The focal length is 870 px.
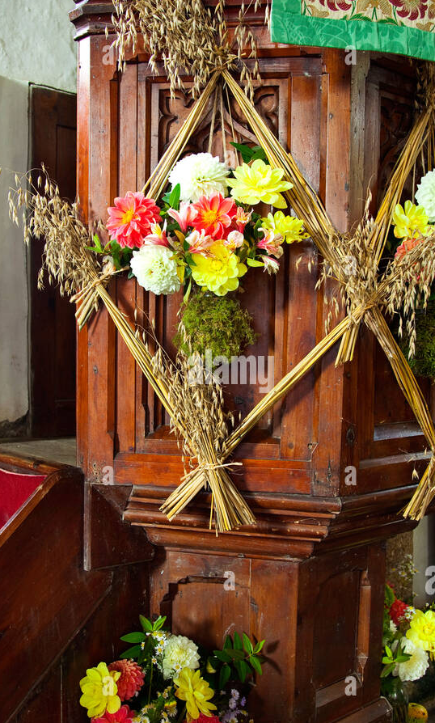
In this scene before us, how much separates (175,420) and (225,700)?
0.96 meters

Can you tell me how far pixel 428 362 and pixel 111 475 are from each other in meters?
1.05

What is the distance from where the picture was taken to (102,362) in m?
2.69

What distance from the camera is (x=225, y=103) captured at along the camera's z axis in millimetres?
2604

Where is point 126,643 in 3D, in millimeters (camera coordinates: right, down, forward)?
(-307, 951, 2887)

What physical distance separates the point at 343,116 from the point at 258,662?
5.56 feet

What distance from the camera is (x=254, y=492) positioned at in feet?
8.49

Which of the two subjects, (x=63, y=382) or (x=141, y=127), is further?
(x=63, y=382)

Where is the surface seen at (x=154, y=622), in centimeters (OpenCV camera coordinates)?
(-21, 87, 284)

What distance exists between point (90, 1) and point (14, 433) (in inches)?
72.6

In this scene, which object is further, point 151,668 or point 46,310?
point 46,310

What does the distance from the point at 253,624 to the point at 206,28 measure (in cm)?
183

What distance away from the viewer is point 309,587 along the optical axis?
276cm

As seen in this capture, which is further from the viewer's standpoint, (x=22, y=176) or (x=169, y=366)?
(x=22, y=176)

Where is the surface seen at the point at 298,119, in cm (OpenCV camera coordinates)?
(24, -70, 256)

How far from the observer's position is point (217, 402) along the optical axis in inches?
98.7

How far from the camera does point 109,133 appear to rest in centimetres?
267

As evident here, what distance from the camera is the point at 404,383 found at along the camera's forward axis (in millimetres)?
2654

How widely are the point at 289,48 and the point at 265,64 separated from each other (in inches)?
3.1

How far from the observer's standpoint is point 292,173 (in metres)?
2.51

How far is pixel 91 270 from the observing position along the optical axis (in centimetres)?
261
